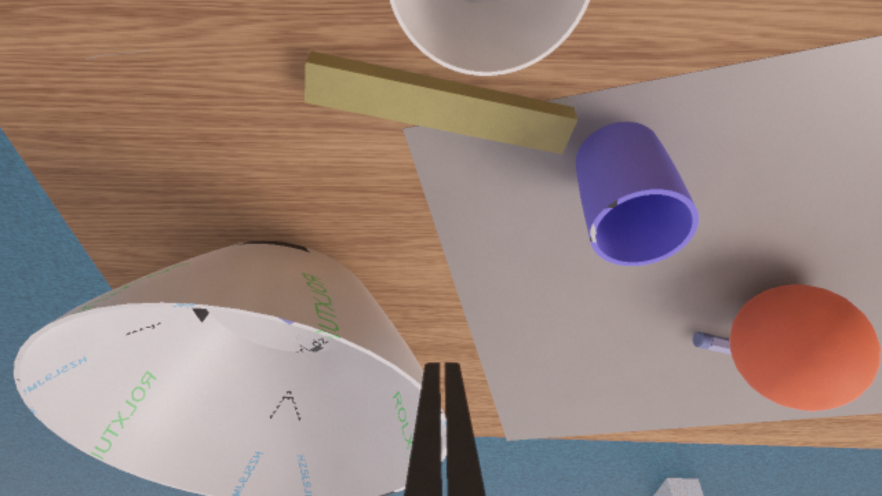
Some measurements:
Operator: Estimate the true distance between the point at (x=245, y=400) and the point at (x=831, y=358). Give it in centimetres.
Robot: around 35 cm
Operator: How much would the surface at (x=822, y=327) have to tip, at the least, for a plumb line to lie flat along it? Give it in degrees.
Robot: around 17 deg
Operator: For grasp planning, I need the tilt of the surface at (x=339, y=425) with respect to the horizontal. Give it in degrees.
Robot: around 58 deg
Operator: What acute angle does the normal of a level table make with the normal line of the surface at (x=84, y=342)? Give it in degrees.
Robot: around 60 deg
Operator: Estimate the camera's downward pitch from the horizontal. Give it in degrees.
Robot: around 45 deg
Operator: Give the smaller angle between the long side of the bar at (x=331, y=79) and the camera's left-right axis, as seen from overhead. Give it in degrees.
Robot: around 12 deg
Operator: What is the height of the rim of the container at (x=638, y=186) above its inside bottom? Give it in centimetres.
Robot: around 5 cm
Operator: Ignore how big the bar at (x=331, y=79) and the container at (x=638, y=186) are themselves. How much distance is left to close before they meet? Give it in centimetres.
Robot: around 1 cm
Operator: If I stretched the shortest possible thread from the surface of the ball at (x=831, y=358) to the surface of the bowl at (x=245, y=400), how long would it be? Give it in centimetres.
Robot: around 17 cm
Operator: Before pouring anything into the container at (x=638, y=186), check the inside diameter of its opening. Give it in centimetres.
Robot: around 4 cm
